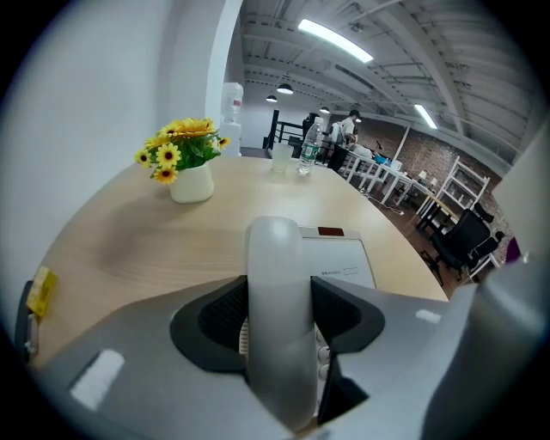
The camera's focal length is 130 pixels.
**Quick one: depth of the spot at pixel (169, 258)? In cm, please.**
Maybe 15.8 centimeters.

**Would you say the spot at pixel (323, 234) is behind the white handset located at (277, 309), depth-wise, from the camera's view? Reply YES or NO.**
YES

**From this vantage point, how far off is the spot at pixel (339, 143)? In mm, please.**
Close to 2409 millimeters.

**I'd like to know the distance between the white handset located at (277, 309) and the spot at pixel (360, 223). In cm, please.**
Around 35.1 centimeters, point to point.

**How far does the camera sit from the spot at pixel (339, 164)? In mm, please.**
The camera is 2681 millimeters from the spot at pixel (339, 164).

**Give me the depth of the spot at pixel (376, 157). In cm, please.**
Approximately 256.1 centimeters.

